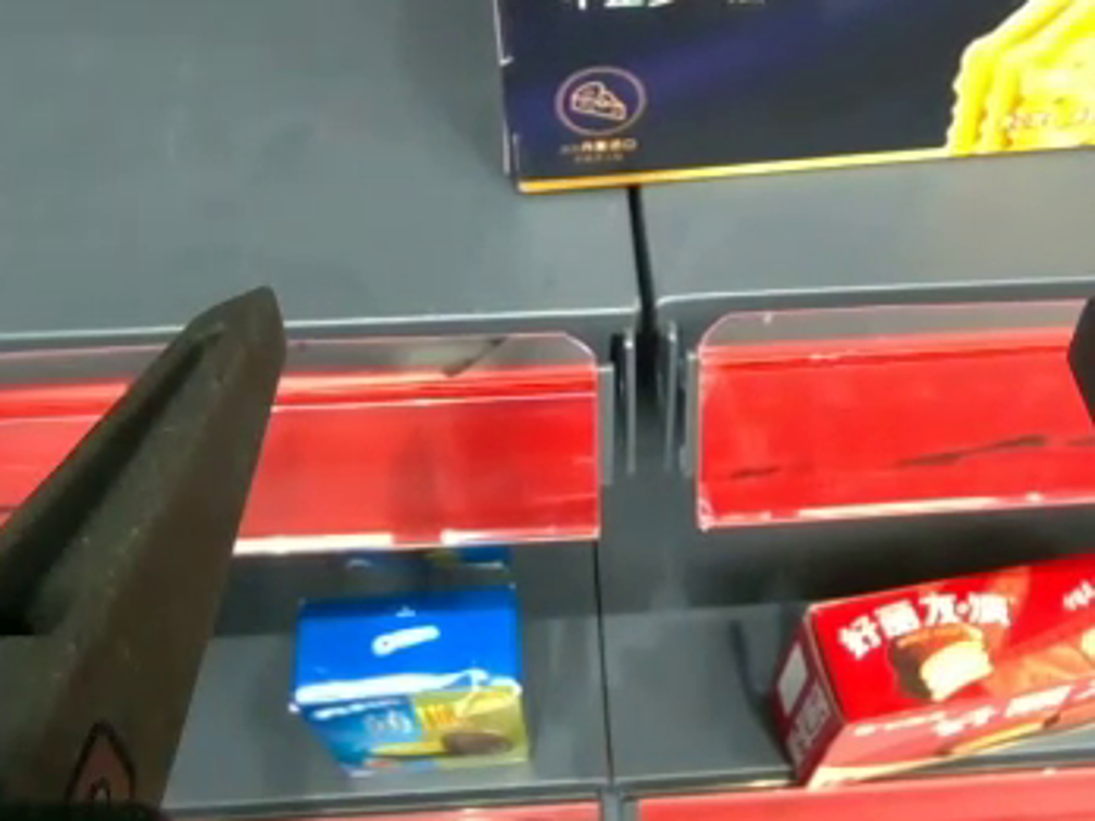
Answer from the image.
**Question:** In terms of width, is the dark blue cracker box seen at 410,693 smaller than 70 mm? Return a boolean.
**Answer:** False

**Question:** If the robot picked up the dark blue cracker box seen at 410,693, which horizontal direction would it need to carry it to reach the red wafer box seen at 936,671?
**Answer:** Right.

